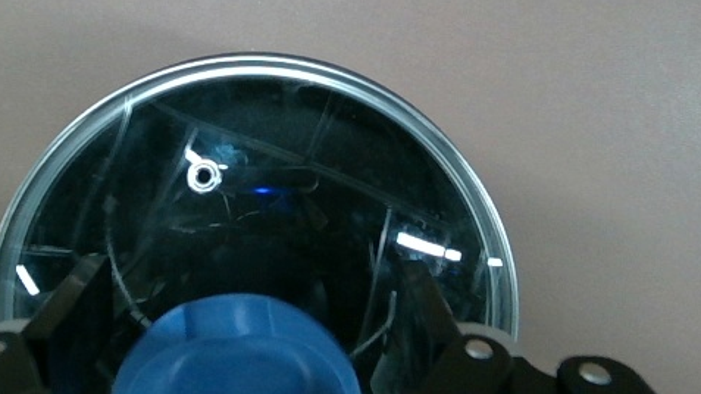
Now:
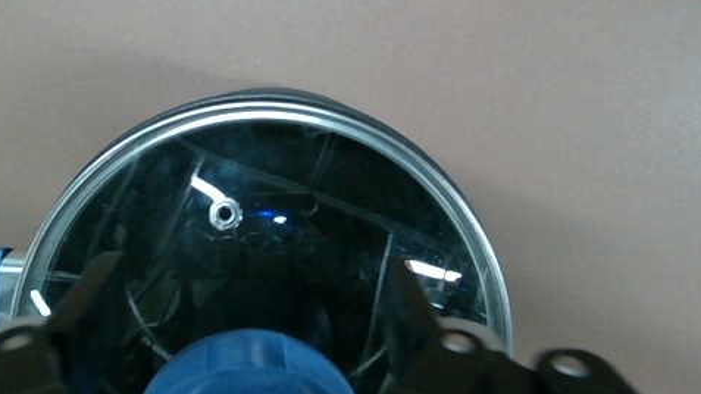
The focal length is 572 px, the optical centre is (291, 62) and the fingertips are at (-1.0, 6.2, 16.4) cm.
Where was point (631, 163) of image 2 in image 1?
[638, 157]
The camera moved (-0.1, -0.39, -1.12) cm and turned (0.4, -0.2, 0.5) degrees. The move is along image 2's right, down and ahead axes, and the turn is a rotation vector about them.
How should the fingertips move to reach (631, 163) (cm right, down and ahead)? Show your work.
Same point in image 1: (638, 157)
Lens distortion: small, but the point shifts too little to triangulate reliably
Depth by eye ≈ 27.9 cm
Right of the camera ≈ 16.8 cm
Down from the camera ≈ 5.0 cm
Offset = (right, down, depth) - fingertips = (16.8, 5.0, 27.9) - (-1.0, 6.2, 16.4) = (17.8, -1.2, 11.5) cm
If I closed now, would that point be between the fingertips? no
